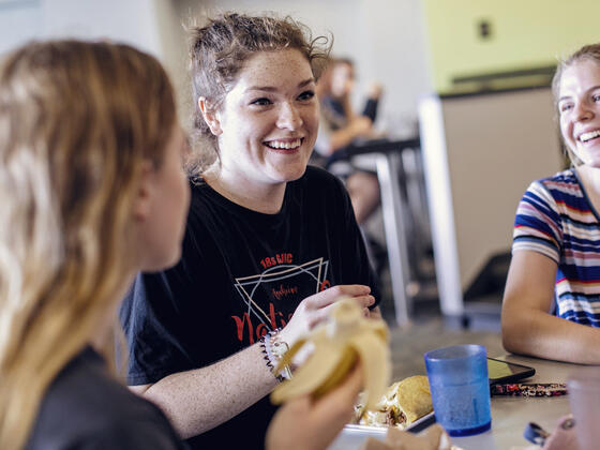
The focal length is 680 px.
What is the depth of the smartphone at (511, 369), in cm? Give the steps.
Opposite edges: (488, 373), (535, 369)
Actual span across the view ≈ 6.9 cm
Apparent span = sqrt((535 - 488)^2 + (373 - 369)^2) = 47 px
Depth = focal length * actual span / apparent span = 680 * 6.9 / 47 = 99.8 cm
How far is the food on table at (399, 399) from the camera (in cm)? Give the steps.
Opposite edges: (358, 422), (428, 380)
Actual span across the view ≈ 10.8 cm
Apparent span = sqrt((428 - 358)^2 + (422 - 380)^2) = 82 px
Depth = focal length * actual span / apparent span = 680 * 10.8 / 82 = 89.6 cm
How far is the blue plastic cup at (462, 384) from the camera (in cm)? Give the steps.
Opposite edges: (457, 344), (457, 437)
Actual span across the view ≈ 11.2 cm
Apparent span = 437 - 344 = 93 px
Depth = focal length * actual span / apparent span = 680 * 11.2 / 93 = 81.9 cm
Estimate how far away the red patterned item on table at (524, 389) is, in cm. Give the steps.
Opposite edges: (490, 390), (567, 390)
Actual span across the view ≈ 10.6 cm
Apparent span = 567 - 490 = 77 px
Depth = focal length * actual span / apparent span = 680 * 10.6 / 77 = 93.6 cm
